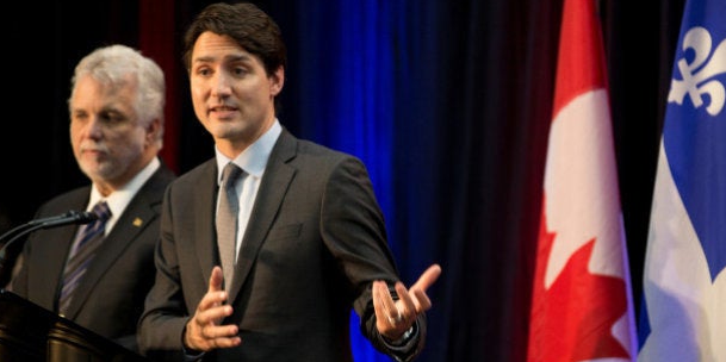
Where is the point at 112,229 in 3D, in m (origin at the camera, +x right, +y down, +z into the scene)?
(-0.86, 0.17, 7.85)

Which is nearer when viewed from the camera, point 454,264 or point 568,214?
point 568,214

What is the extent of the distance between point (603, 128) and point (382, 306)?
1.86 meters

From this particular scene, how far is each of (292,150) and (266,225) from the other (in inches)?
14.5

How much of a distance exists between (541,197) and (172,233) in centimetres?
196

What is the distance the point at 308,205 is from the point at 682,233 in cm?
121

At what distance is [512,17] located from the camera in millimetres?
8511

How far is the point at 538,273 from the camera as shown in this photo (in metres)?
7.23

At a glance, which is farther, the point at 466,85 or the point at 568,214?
the point at 466,85

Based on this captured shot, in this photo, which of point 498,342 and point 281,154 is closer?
point 281,154

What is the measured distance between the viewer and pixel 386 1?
9117 millimetres

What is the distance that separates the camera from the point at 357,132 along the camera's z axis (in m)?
9.16

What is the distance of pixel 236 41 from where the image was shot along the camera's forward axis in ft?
21.3

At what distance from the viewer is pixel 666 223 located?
6.79 meters

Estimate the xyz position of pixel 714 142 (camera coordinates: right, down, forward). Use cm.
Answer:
(103, -11, 666)

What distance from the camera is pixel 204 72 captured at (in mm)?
6551

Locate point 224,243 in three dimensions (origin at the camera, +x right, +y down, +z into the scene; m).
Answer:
(-0.39, 0.17, 6.36)

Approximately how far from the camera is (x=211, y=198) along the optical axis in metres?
6.53

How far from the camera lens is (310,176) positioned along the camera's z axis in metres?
6.30

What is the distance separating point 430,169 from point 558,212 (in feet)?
5.17

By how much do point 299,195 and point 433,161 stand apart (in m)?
2.40
